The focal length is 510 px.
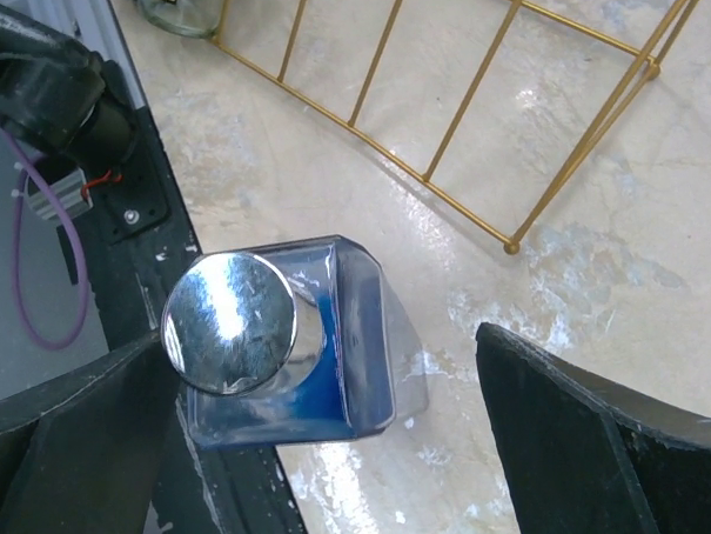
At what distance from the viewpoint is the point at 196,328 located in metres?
0.113

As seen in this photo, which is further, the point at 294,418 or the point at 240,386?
the point at 294,418

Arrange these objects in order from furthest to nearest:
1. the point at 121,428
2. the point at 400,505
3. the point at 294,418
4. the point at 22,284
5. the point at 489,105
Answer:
the point at 22,284
the point at 489,105
the point at 400,505
the point at 294,418
the point at 121,428

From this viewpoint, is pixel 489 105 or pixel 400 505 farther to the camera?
pixel 489 105

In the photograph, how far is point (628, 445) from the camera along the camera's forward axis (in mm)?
74

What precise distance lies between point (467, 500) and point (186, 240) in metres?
0.322

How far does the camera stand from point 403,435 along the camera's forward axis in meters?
0.396

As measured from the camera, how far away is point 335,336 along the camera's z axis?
5.54 inches

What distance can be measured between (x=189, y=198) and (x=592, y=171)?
355mm

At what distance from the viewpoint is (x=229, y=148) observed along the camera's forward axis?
19.11 inches

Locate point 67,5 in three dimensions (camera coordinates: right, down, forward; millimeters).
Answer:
(-329, -299, 564)

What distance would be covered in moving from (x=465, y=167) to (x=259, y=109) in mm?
205

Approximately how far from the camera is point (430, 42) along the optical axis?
47.5 centimetres

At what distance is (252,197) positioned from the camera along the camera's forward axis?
46.9 centimetres

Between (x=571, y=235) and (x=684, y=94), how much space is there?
149 mm

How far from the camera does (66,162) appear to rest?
18.72 inches

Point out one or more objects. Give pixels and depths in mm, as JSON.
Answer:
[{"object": "chrome cap", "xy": [229, 324], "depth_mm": 112}]

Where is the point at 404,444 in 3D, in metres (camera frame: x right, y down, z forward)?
(0.038, 0.136, 0.394)
